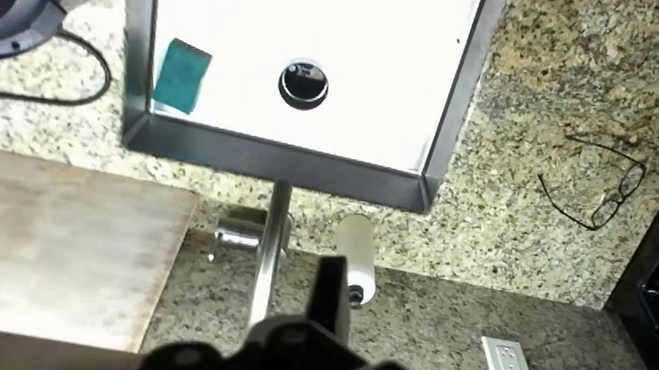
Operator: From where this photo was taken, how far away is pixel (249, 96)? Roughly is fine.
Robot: 112 centimetres
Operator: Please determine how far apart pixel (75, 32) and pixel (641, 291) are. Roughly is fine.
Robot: 103 centimetres
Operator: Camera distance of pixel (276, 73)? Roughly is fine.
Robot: 111 centimetres
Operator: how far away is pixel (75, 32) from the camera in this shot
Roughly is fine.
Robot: 92 centimetres
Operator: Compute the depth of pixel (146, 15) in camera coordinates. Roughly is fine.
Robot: 100 centimetres
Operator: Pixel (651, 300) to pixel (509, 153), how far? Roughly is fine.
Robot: 41 centimetres
